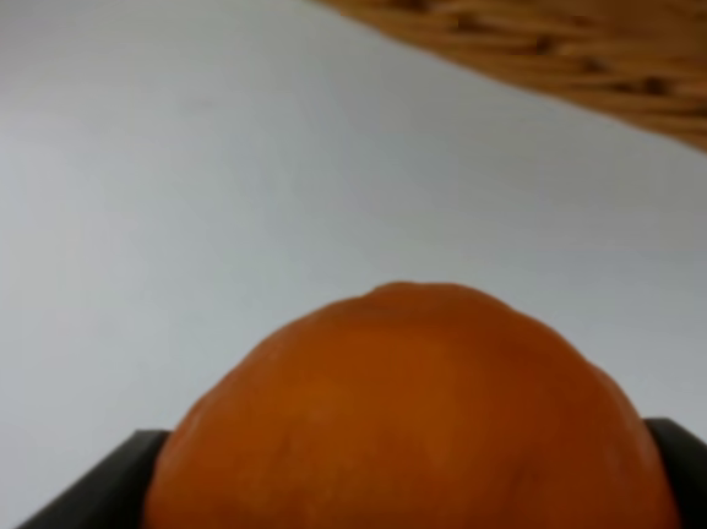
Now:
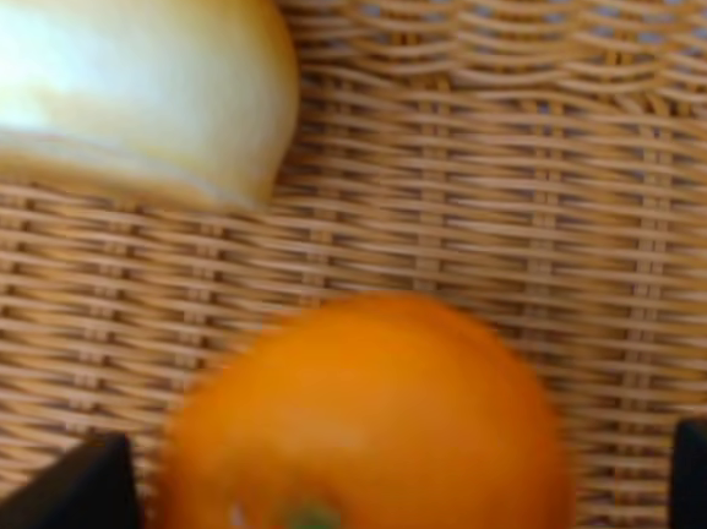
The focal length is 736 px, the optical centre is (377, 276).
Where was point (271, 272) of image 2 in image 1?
out of view
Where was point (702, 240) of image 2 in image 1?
out of view
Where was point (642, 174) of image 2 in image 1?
out of view
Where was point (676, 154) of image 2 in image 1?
out of view
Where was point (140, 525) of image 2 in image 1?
on the gripper
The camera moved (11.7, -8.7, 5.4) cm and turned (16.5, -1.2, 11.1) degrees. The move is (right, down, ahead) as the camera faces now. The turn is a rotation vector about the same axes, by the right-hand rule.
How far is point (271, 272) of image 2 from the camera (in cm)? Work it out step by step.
Match in image 1: out of view, so can't triangulate
Estimated depth: about 18.0 cm
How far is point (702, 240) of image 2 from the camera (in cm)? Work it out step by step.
Match in image 1: out of view, so can't triangulate
Estimated depth: about 17.9 cm
